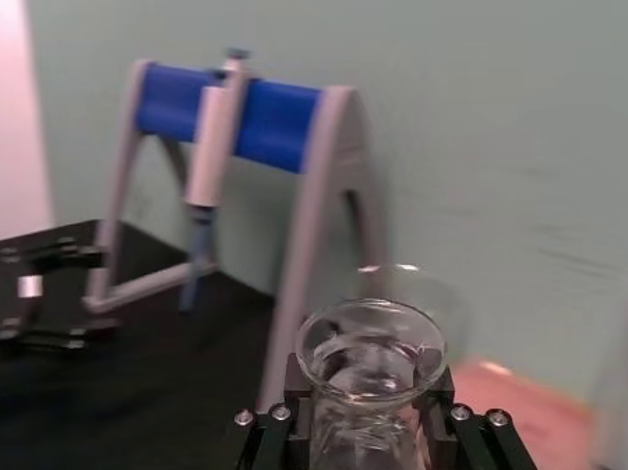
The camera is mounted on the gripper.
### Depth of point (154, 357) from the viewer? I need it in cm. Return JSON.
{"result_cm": 54.9}

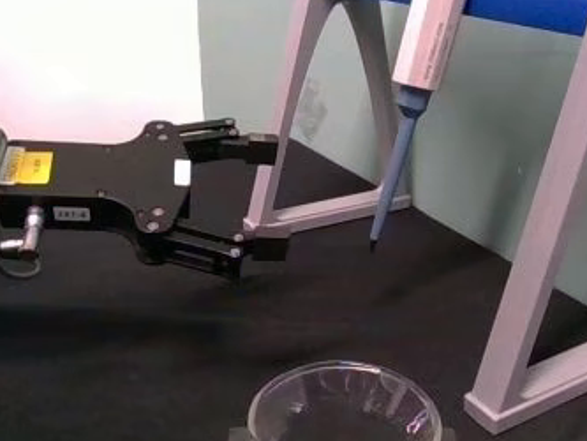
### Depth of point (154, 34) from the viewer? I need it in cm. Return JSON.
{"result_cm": 105.3}

